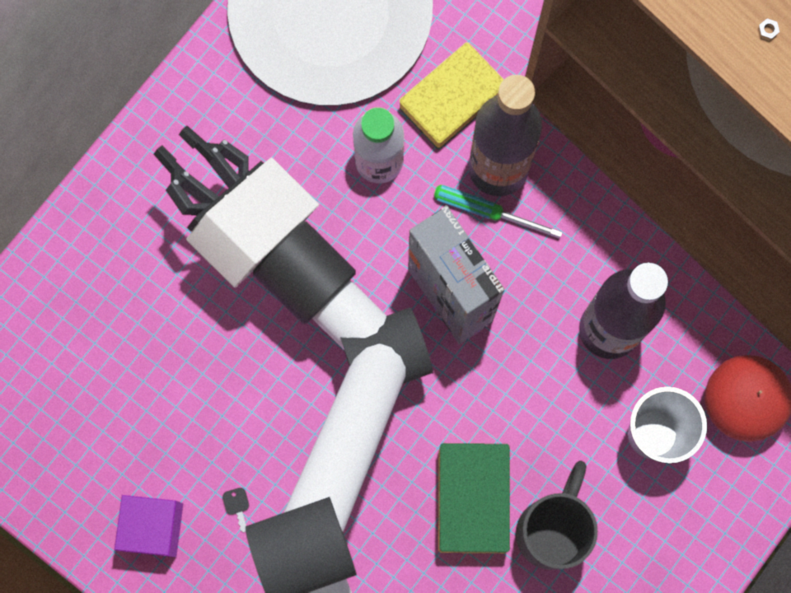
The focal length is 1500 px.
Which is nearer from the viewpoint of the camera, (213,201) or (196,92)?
(213,201)

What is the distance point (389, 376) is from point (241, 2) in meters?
0.43

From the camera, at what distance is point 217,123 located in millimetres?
1498

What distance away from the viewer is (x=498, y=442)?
143.7 cm

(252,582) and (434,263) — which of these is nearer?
(434,263)

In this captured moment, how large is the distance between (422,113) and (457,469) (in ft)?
1.15

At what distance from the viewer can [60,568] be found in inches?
55.72

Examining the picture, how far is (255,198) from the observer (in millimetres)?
1357

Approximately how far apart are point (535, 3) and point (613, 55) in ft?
0.78

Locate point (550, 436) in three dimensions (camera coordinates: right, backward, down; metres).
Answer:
(0.148, -1.438, 0.133)

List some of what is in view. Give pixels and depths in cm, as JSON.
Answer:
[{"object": "bottle", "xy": [378, 146], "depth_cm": 138.8}, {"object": "cup", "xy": [666, 425], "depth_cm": 143.6}]

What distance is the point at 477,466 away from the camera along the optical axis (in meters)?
1.39

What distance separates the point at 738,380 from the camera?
1.38 m

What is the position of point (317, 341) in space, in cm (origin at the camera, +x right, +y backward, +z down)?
(-7.5, -145.6, 4.3)

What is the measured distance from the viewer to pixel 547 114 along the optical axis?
1490 mm

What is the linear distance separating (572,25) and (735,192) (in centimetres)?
20.2

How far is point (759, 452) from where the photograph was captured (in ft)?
4.71

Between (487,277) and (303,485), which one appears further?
(487,277)
